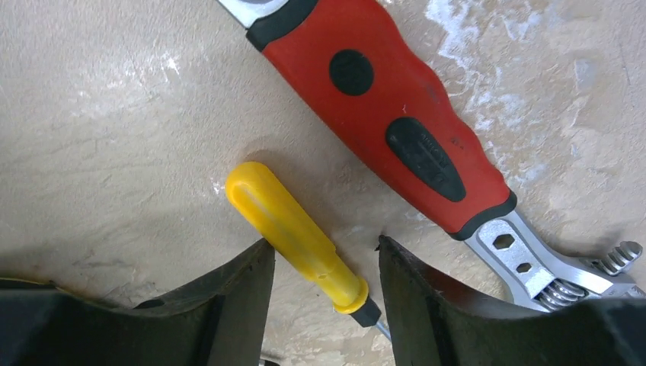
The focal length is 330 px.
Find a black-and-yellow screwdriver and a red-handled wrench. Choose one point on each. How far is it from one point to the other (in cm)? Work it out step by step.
Black-and-yellow screwdriver: at (259, 196), depth ≈ 12.1 cm
Red-handled wrench: at (330, 42), depth ≈ 9.3 cm
Difference in the image plane ≈ 5.1 cm
Depth difference = 12.1 - 9.3 = 2.8 cm
Straight-line distance = sqrt(difference in the image plane^2 + depth difference^2) = sqrt(5.1^2 + 2.8^2) = 5.8 cm
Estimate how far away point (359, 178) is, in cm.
13.2
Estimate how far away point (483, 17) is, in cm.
10.2
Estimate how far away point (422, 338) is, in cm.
7.5
